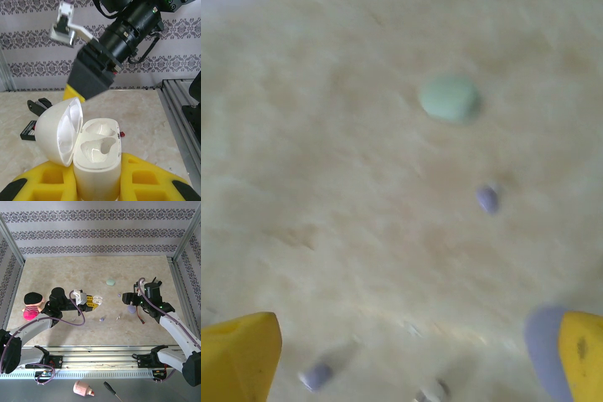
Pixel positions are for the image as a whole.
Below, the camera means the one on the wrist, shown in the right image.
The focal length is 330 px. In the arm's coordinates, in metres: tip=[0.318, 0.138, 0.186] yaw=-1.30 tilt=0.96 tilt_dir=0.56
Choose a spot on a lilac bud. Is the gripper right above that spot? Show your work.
Lilac bud: pixel (486, 199)
Where the gripper would land: (510, 349)
Offset right in the picture ≈ -0.002 m
Offset up in the picture ≈ 0.115 m
Picture right, in the arm's axes = (cos(yaw), sin(yaw)) = (cos(-1.30), sin(-1.30)) = (0.267, -0.964)
Picture up, in the arm's axes = (-sin(yaw), cos(yaw)) = (0.964, 0.267)
Move = offset right × picture right + offset up × picture up = -0.002 × (0.267, -0.964) + 0.115 × (0.964, 0.267) = (0.110, 0.033) m
New position = tip + move = (0.318, 0.138) + (0.110, 0.033) = (0.428, 0.171) m
Distance to move = √(0.110² + 0.033²) = 0.115 m
Lined up (within 0.02 m)? 0.115 ≥ 0.02, so no
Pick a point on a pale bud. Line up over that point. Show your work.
Pale bud: pixel (434, 389)
Where the gripper would land: (510, 349)
Offset right in the picture ≈ -0.059 m
Offset up in the picture ≈ -0.027 m
Picture right, in the arm's axes = (cos(yaw), sin(yaw)) = (cos(-1.30), sin(-1.30)) = (0.267, -0.964)
Picture up, in the arm's axes = (-sin(yaw), cos(yaw)) = (0.964, 0.267)
Move = offset right × picture right + offset up × picture up = -0.059 × (0.267, -0.964) + (-0.027) × (0.964, 0.267) = (-0.042, 0.050) m
New position = tip + move = (0.318, 0.138) + (-0.042, 0.050) = (0.276, 0.188) m
Distance to move = √((-0.042)² + 0.050²) = 0.065 m
Lined up already (within 0.02 m)? 0.065 ≥ 0.02, so no
